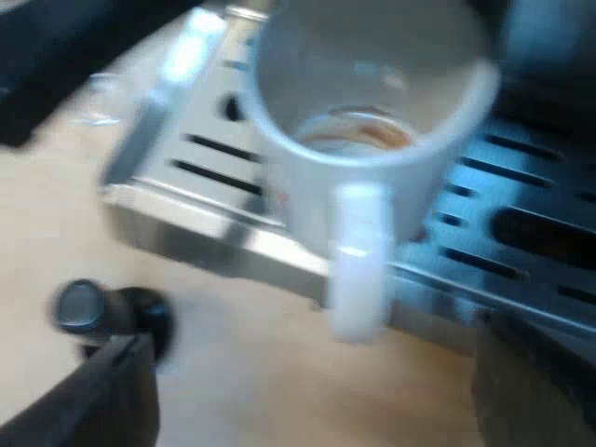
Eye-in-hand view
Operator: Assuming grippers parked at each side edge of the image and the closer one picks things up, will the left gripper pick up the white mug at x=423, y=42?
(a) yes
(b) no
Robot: b
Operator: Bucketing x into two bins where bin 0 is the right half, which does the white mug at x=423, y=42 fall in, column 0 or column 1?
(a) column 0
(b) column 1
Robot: a
